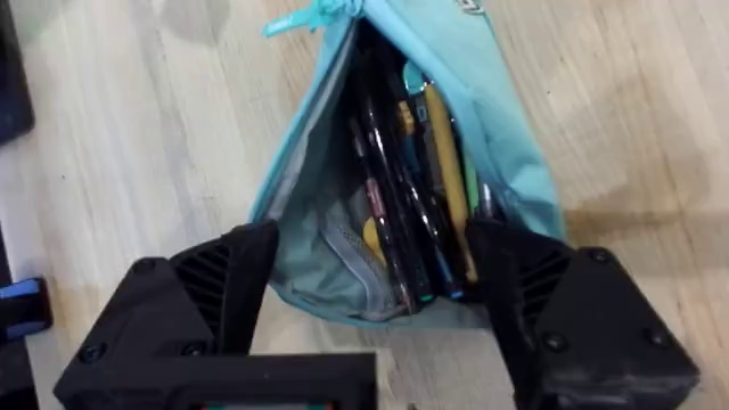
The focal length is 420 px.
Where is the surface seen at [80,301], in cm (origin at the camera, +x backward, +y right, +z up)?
(-35.3, -24.5, -8.7)

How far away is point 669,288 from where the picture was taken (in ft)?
0.730

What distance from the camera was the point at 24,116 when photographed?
364 mm

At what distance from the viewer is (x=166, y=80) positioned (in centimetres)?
32.5

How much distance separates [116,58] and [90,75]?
0.031 meters

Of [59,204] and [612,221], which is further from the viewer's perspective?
[59,204]

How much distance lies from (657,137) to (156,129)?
0.340m

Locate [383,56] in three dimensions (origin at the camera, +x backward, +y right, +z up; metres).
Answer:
(-0.214, 0.007, 0.073)

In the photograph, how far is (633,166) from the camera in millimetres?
228

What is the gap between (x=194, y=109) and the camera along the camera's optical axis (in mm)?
317

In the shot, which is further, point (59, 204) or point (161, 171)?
point (59, 204)

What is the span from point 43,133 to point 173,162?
144 millimetres

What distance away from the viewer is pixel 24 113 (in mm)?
364

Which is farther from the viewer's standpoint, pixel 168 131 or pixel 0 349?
pixel 0 349

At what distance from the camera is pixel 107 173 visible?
343 mm

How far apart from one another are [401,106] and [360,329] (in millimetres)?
148

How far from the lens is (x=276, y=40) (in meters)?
0.296

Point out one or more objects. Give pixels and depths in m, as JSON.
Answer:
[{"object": "bag", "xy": [398, 171], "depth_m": 0.230}]
